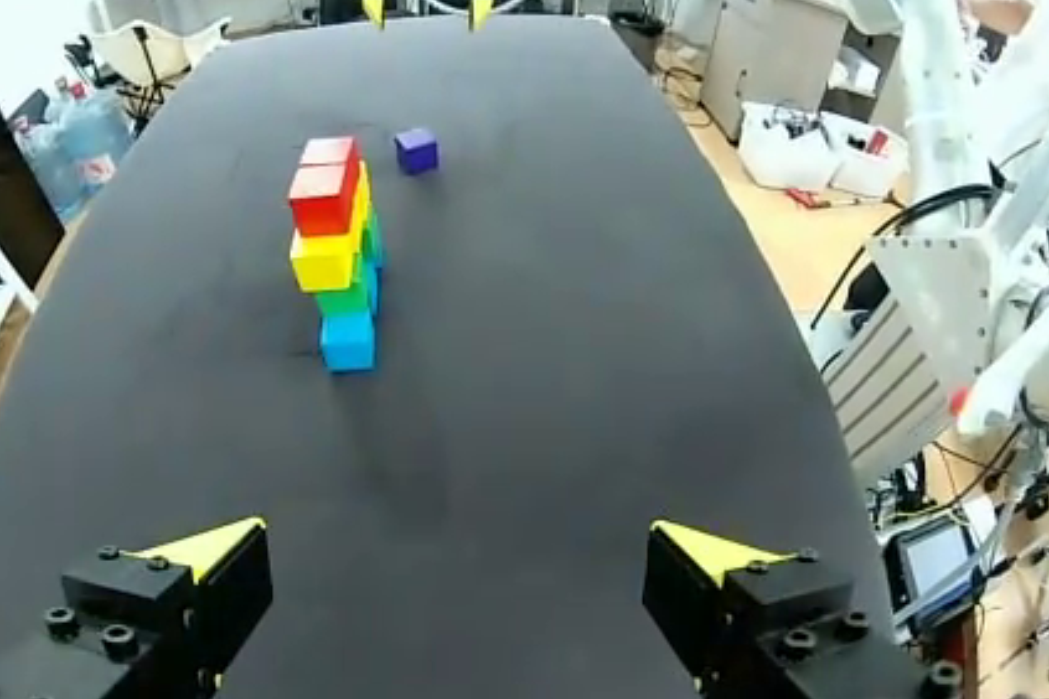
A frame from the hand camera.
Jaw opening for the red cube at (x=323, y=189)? Approximately 1.5 inches.
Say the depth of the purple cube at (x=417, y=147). Approximately 18.0 inches.
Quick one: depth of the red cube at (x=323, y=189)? Approximately 11.0 inches.
